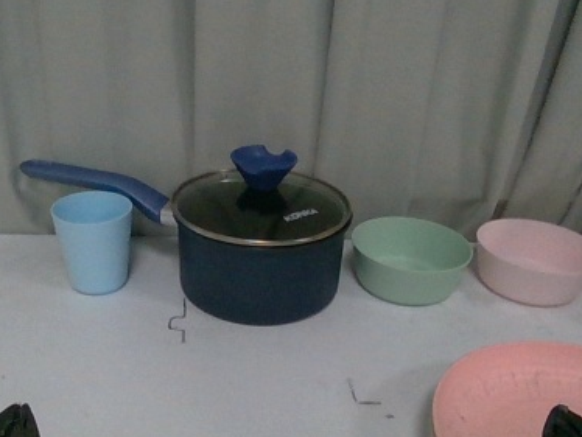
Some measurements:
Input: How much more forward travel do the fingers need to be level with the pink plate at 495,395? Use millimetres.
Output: about 286 millimetres
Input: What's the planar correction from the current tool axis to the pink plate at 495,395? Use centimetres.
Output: 20.1 centimetres right and 24.3 centimetres down
